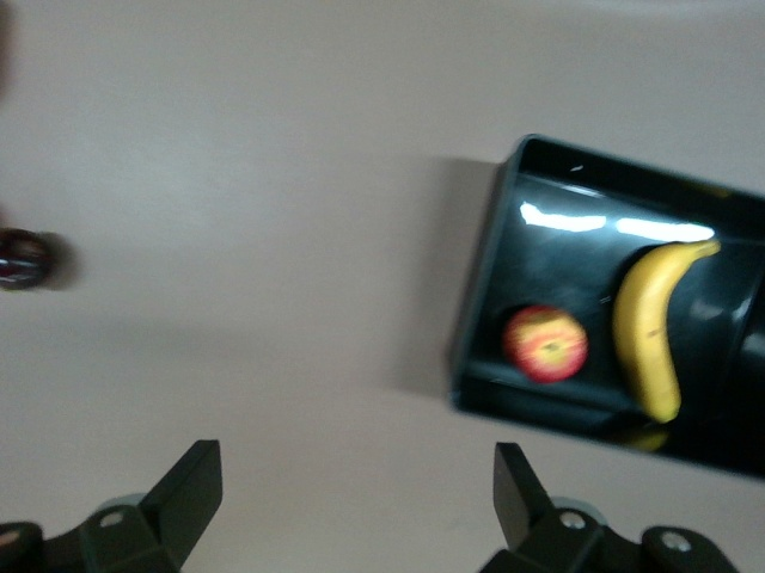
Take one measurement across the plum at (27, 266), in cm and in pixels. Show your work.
Real size ≈ 5.5 cm
Opposite edges: (27, 230), (27, 288)
Size in pixels = 288 - 230 = 58 px
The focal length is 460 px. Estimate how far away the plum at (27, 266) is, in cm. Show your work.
Depth = focal length · real size / size in pixels = 460 · 5.5 / 58 = 43.6 cm
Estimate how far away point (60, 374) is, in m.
0.49
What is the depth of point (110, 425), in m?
0.50
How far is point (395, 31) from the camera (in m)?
0.45
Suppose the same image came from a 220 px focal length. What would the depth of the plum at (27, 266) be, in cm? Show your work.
Depth = focal length · real size / size in pixels = 220 · 5.5 / 58 = 20.9 cm
